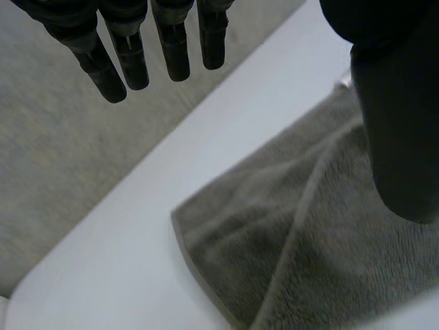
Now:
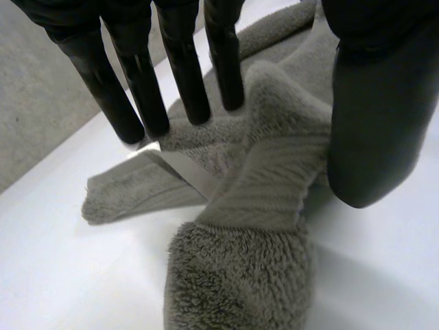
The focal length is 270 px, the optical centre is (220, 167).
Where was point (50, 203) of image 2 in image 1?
[151, 240]
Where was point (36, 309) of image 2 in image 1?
out of view
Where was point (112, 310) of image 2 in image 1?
out of view
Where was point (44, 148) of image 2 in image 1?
[125, 167]
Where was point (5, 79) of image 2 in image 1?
[90, 97]
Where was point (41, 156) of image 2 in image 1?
[122, 175]
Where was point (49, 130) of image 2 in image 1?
[130, 148]
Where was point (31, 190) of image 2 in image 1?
[122, 218]
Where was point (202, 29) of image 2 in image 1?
[281, 27]
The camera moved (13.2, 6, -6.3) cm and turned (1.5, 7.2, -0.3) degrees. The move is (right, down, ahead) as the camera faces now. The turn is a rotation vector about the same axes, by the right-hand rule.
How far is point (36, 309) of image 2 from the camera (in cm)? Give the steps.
Match in image 1: out of view, so can't triangulate
Estimated depth ≈ 29.4 cm
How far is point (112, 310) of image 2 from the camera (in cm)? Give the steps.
Match in image 1: out of view, so can't triangulate
Estimated depth ≈ 25.9 cm
